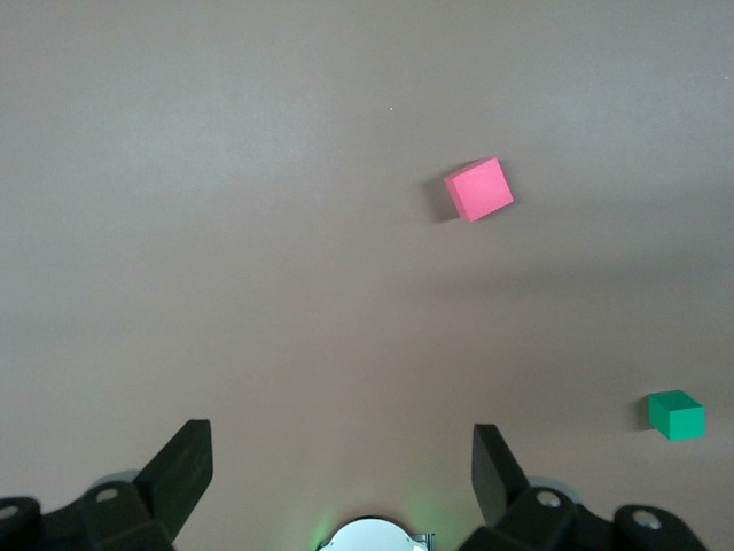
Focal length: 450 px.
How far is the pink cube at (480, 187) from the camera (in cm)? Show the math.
True size ≈ 6.4 cm
Edge pixels: (454, 200), (503, 178)
Size in pixels = √((503 − 454)² + (200 − 178)²) = 54 px
Depth = focal length × true size ÷ size in pixels = 450 × 6.4 ÷ 54 = 53.3 cm
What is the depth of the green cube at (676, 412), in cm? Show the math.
True size ≈ 7.3 cm
Edge pixels: (676, 390), (676, 440)
Size in pixels = 440 − 390 = 50 px
Depth = focal length × true size ÷ size in pixels = 450 × 7.3 ÷ 50 = 65.7 cm
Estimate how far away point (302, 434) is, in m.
0.690
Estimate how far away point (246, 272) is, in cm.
62.9
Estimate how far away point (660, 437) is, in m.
0.694
